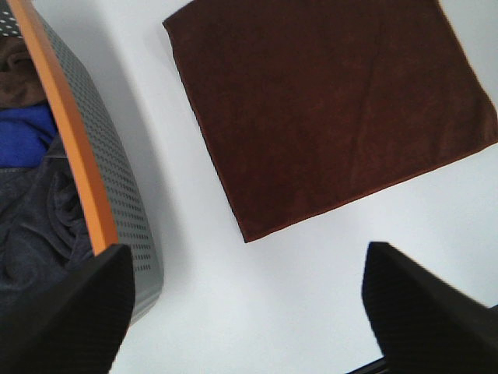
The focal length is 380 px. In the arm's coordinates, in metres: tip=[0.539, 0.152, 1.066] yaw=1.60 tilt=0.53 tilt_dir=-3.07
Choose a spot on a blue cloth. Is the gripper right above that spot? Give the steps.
Blue cloth: pixel (28, 130)
Spot straight below the gripper: (247, 245)
Gap right in the picture ~ -0.237 m
Gap up in the picture ~ 0.120 m
Picture right, in the arm's axes = (cos(yaw), sin(yaw)) = (cos(1.60), sin(1.60)) = (-0.029, 1.000)
Picture up, in the arm's axes = (-sin(yaw), cos(yaw)) = (-1.000, -0.029)
Move = gap right * picture right + gap up * picture up = -0.237 * (-0.029, 1.000) + 0.120 * (-1.000, -0.029) = (-0.113, -0.240) m
Goal = tip + move = (0.539, 0.152) + (-0.113, -0.240) = (0.426, -0.088) m
Length of the move = sqrt((-0.113)**2 + (-0.240)**2) = 0.265 m
Lined up (within 0.02 m)? 0.265 >= 0.02, so no
